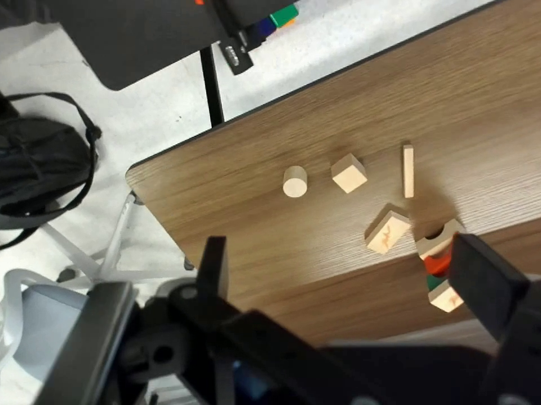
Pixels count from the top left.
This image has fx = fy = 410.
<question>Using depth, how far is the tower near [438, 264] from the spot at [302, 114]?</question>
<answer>approx. 25.8 centimetres</answer>
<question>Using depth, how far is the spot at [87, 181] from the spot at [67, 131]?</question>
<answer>approx. 18.1 centimetres</answer>
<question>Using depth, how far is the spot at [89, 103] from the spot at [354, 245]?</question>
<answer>approx. 106.4 centimetres</answer>
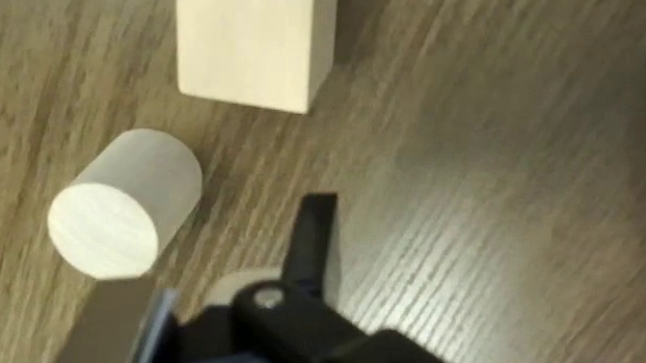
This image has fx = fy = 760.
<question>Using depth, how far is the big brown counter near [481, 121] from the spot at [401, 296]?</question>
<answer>approx. 6.2 centimetres</answer>
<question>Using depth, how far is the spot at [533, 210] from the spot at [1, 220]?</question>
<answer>approx. 15.9 centimetres</answer>
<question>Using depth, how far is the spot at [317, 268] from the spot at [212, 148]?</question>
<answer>approx. 9.4 centimetres</answer>
